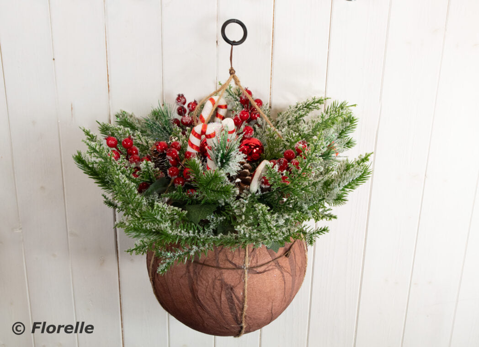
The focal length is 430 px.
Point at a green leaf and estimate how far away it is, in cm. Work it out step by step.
Position in the image: (199, 211)
Edges: (186, 214), (217, 206)
Size in pixels = sqrt((217 - 186)**2 + (214 - 206)**2) = 32 px
Actual size ~ 4.1 cm
Depth = focal length * actual size / size in pixels = 430 * 4.1 / 32 = 55.1 cm
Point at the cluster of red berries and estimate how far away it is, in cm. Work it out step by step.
Position in the image: (129, 156)
Edges: (112, 136), (149, 185)
Size in pixels = sqrt((149 - 112)**2 + (185 - 136)**2) = 61 px
Actual size ~ 8.7 cm
Depth = focal length * actual size / size in pixels = 430 * 8.7 / 61 = 61.3 cm
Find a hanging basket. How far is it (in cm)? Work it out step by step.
Position in the image: (231, 287)
Edges: (157, 297), (303, 276)
Size in pixels = sqrt((303 - 157)**2 + (297 - 276)**2) = 148 px
Actual size ~ 20.2 cm
Depth = focal length * actual size / size in pixels = 430 * 20.2 / 148 = 58.7 cm
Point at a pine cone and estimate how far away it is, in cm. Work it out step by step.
Position in the image: (244, 177)
Edges: (241, 193), (247, 162)
Size in pixels = sqrt((247 - 241)**2 + (193 - 162)**2) = 32 px
Actual size ~ 4.4 cm
Depth = focal length * actual size / size in pixels = 430 * 4.4 / 32 = 59.1 cm
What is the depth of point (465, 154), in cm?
81.5
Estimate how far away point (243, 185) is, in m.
0.594
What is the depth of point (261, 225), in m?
0.522
